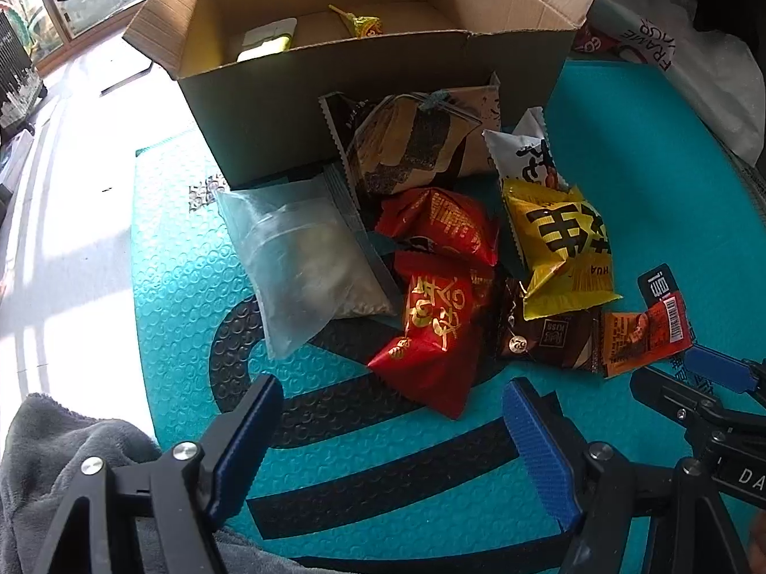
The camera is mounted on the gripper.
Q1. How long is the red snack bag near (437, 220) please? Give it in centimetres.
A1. About 6 cm.

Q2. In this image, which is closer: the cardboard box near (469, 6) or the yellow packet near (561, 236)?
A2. The yellow packet.

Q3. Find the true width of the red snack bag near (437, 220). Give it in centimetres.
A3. About 3 cm.

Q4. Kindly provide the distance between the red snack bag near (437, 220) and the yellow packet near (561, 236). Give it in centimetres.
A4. About 6 cm.

